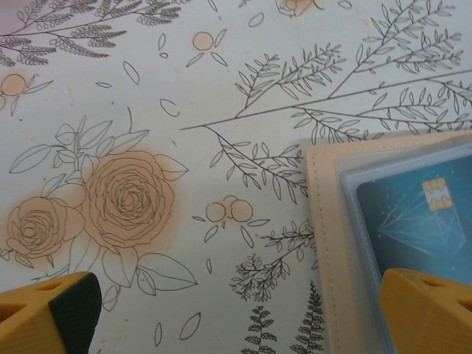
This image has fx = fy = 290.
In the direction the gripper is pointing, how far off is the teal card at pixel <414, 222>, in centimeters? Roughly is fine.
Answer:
Close to 2 centimeters.
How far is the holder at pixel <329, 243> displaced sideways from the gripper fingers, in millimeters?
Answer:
I'd say 36 millimeters right.
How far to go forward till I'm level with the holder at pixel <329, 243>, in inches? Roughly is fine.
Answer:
Around 1 inch forward.
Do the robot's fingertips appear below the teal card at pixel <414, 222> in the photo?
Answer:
Yes.
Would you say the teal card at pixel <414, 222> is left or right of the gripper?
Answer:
Looks like right.
